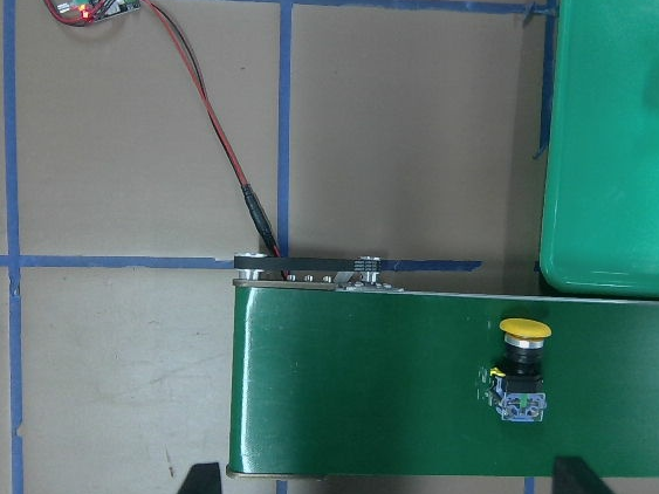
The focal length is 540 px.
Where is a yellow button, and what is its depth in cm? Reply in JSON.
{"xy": [522, 328], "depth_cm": 42.9}
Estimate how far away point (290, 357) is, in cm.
43.0
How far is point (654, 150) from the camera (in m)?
0.51
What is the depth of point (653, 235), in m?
0.52
